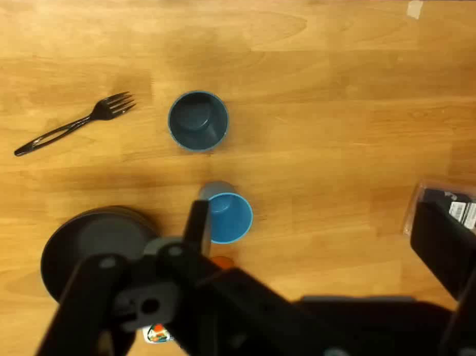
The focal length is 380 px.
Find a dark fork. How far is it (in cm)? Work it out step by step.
Location: (73, 124)
Edge pixels: (14, 151), (132, 98)
Span in the image = sqrt((132 - 14)^2 + (151 - 98)^2) = 129 px
Real span ≈ 17.5 cm
Distance = focal length * real span / span in the image = 380 * 17.5 / 129 = 51.6 cm
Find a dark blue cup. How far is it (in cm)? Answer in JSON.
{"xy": [197, 122], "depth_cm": 55.2}
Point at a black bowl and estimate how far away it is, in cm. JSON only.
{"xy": [99, 238], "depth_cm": 57.4}
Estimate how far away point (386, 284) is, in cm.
72.6
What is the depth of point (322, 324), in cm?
7.6
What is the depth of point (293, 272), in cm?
67.3
